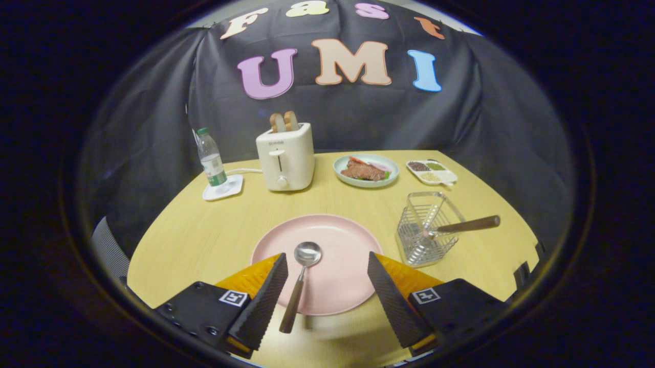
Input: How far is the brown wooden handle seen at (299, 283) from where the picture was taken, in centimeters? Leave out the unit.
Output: 18.8
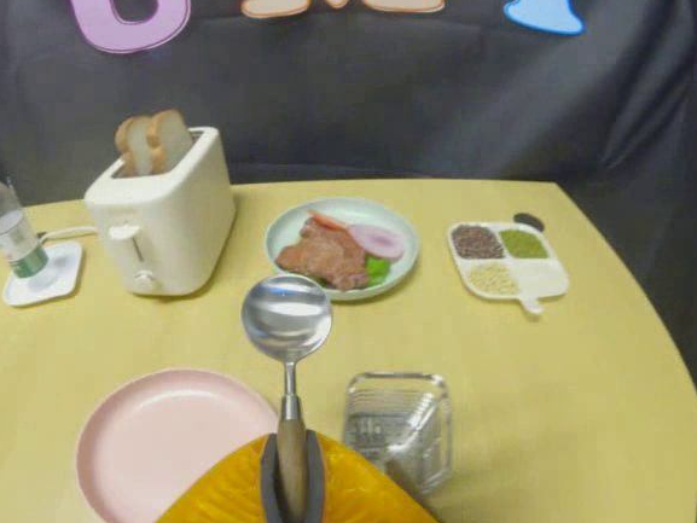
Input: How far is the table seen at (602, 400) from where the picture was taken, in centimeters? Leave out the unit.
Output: 34.7
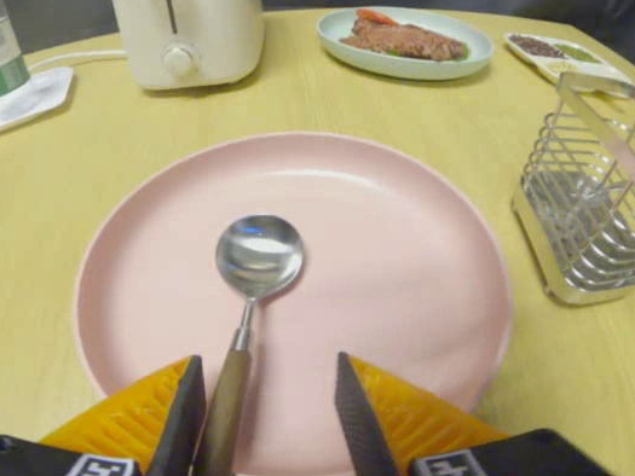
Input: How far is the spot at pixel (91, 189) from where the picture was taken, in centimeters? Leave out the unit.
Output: 25.3
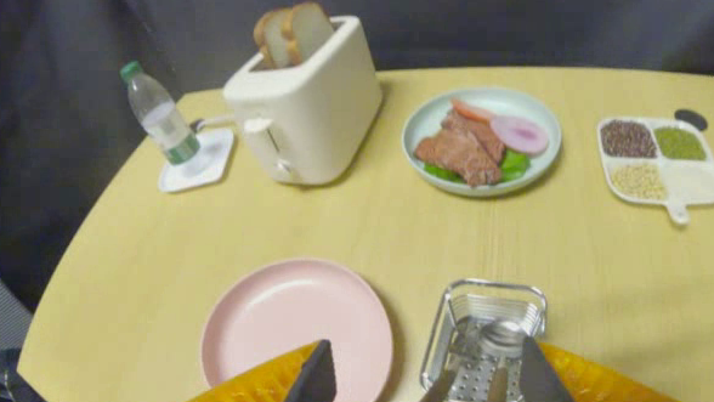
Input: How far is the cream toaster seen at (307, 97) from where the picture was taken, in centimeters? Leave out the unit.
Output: 41.8
